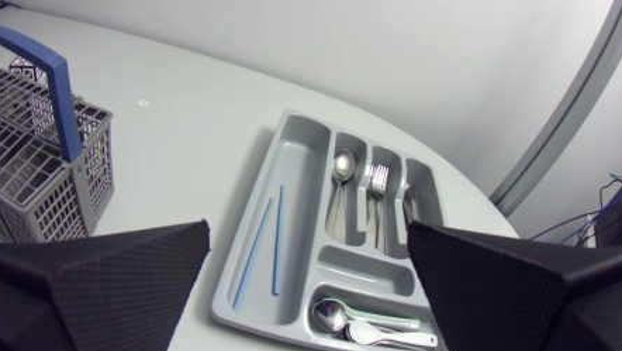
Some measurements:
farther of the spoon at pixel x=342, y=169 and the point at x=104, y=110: the spoon at pixel x=342, y=169
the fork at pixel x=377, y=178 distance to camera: 53.6 cm
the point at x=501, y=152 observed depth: 84.3 cm
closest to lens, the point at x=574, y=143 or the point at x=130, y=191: the point at x=130, y=191
